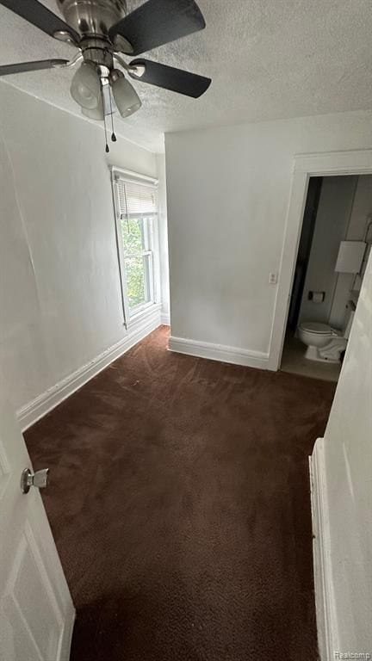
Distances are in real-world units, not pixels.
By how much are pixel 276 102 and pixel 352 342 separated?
5.62 ft

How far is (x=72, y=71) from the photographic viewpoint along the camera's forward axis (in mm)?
1510

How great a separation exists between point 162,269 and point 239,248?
1509 mm

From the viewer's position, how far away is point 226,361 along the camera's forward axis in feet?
10.1

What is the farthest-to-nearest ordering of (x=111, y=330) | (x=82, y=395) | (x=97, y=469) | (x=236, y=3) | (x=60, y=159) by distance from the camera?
1. (x=111, y=330)
2. (x=82, y=395)
3. (x=60, y=159)
4. (x=97, y=469)
5. (x=236, y=3)

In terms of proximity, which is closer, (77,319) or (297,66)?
(297,66)

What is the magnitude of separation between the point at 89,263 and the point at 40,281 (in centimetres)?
56

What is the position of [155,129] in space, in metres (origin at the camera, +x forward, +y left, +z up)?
(2.44, 0.28, 1.85)

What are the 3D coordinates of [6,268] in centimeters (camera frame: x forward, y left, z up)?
(182, 123, 42)

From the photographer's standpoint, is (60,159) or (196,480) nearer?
(196,480)

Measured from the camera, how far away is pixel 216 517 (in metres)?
1.48

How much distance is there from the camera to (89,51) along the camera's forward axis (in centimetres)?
101

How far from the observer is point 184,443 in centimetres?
197

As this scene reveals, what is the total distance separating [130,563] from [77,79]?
2117mm

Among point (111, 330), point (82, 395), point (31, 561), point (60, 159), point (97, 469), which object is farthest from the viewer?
point (111, 330)

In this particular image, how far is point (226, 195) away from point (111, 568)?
279cm

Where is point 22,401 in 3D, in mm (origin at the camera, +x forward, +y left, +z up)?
(2090, 1287, -560)

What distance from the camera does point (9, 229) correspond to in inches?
71.0

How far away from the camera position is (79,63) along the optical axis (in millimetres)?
1333

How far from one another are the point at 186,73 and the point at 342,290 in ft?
9.82

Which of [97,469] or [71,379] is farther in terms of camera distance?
[71,379]

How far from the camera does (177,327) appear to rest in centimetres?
320

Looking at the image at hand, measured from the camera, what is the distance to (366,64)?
1390 millimetres
